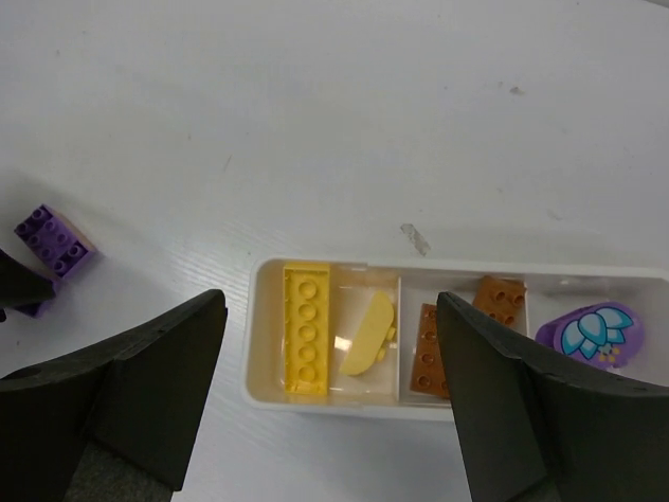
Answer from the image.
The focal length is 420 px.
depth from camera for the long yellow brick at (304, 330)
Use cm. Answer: Close to 29.0 centimetres.
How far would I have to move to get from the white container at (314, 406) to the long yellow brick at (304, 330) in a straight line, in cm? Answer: I get 5.4 centimetres.
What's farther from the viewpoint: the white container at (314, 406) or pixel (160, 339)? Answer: The white container at (314, 406) is deeper.
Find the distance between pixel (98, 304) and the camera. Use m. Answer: Approximately 0.338 metres.
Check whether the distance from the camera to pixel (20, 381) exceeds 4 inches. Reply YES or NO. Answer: NO.
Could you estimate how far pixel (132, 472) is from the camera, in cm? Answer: The camera is 8.9 centimetres from pixel (132, 472).
